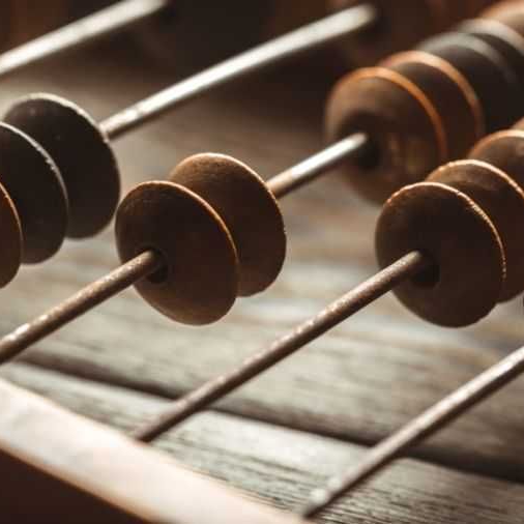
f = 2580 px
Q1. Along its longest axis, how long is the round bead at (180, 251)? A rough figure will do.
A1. 1 in

